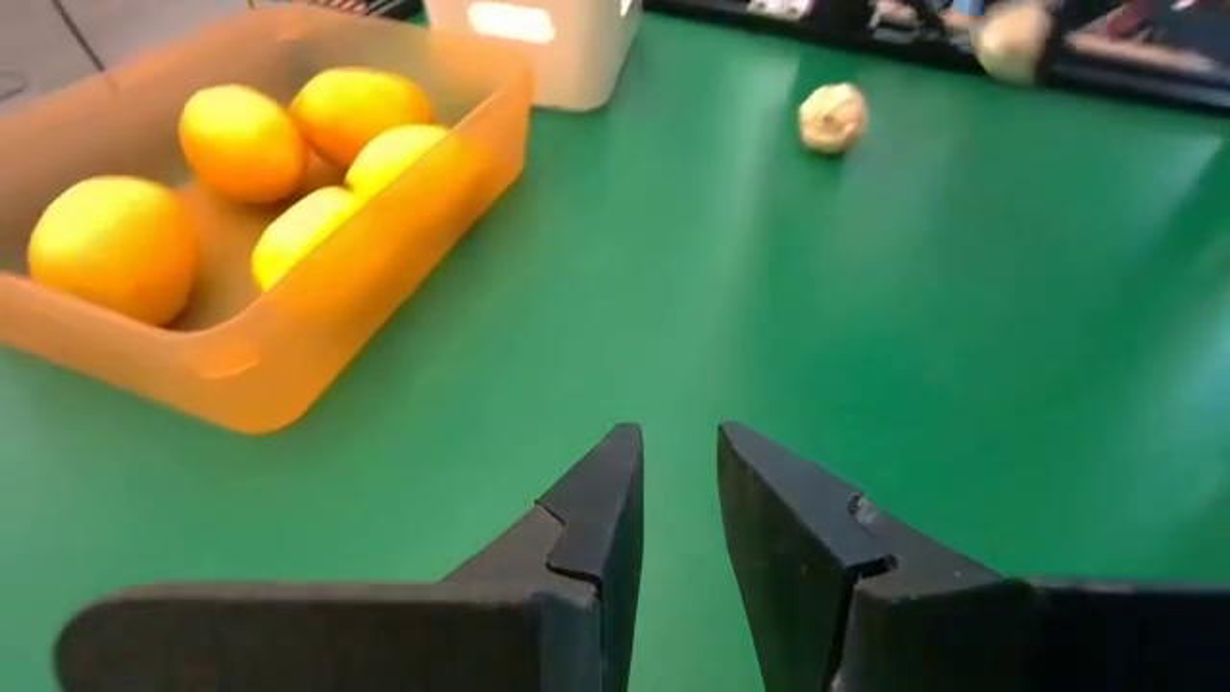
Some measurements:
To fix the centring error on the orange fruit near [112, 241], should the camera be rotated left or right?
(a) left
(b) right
(a)
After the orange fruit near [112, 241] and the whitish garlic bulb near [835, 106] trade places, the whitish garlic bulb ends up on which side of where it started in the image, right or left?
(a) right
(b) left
(b)
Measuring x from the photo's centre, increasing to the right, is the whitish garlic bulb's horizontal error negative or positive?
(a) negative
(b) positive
(b)
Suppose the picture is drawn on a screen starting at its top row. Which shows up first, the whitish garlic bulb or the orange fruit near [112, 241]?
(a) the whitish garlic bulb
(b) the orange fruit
(a)
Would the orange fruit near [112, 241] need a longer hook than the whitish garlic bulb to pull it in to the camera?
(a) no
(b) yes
(a)
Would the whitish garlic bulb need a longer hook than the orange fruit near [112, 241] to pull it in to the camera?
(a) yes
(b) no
(a)
